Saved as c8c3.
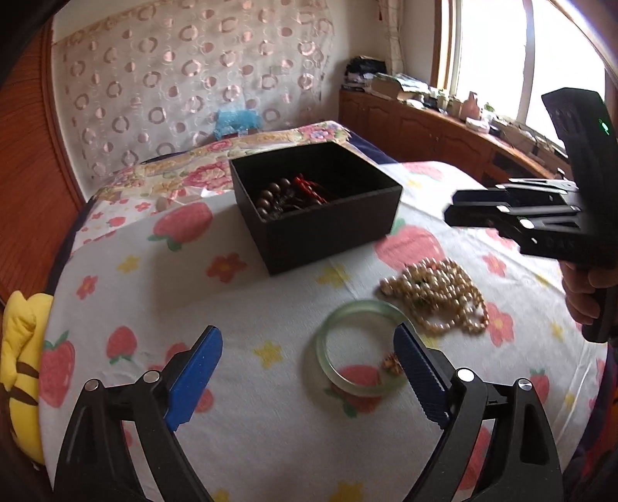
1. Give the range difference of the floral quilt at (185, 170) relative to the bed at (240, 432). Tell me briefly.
86.8 centimetres more distance.
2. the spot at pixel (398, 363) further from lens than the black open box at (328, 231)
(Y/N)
N
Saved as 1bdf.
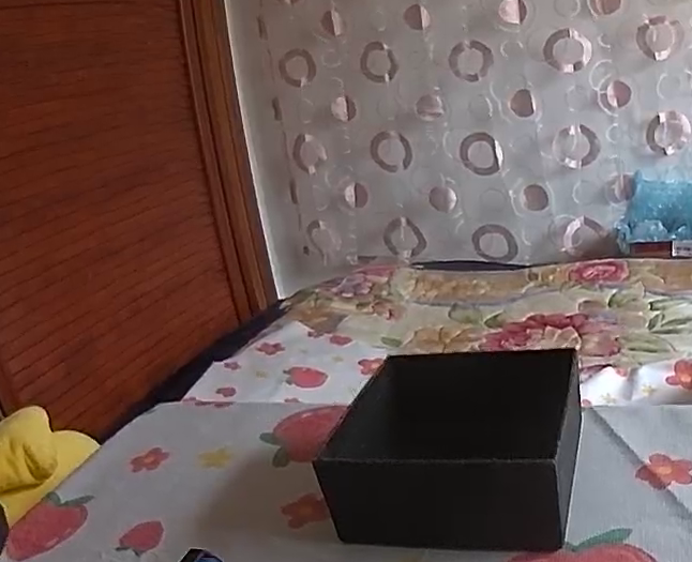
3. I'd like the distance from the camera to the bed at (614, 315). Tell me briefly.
Its depth is about 122.8 centimetres.
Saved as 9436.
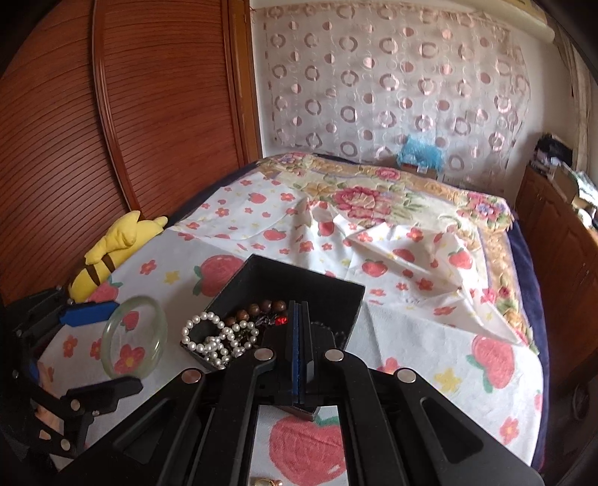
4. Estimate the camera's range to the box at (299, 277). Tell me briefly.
Maybe 23.2 centimetres.
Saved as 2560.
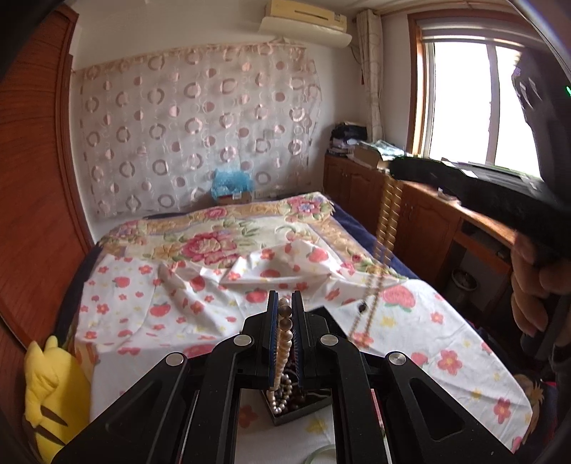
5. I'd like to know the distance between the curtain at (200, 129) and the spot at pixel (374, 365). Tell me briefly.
approx 197.3 centimetres
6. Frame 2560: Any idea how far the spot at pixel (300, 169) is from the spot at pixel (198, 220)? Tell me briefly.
I'd say 125.3 centimetres.
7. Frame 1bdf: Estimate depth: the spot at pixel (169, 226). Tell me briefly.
Roughly 135.4 centimetres from the viewpoint.
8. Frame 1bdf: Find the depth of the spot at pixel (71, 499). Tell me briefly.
About 46.7 centimetres from the camera.
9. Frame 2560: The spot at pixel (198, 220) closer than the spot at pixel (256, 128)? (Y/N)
Y
